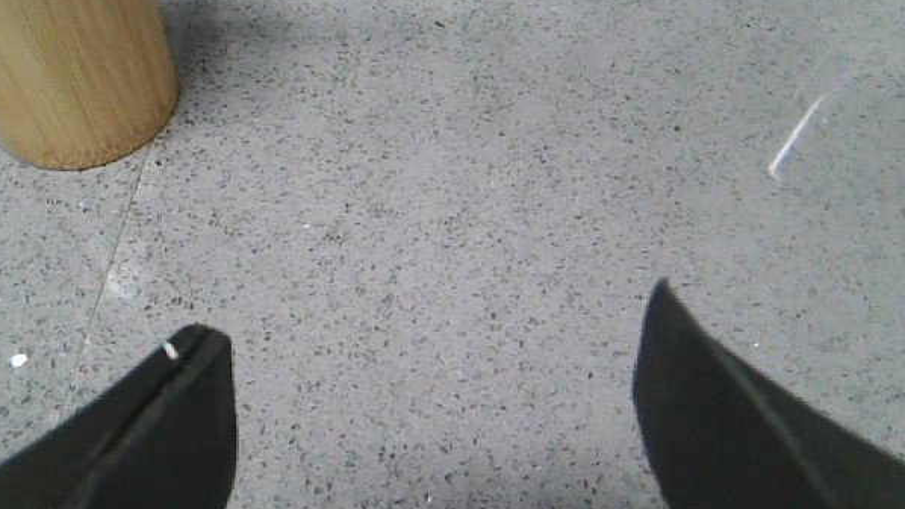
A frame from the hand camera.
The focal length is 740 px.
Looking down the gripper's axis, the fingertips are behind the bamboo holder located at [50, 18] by 15.5 centimeters.
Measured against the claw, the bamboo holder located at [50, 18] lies left.
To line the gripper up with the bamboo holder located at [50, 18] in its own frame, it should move 12.7 centimeters to the left and 2.9 centimeters up.
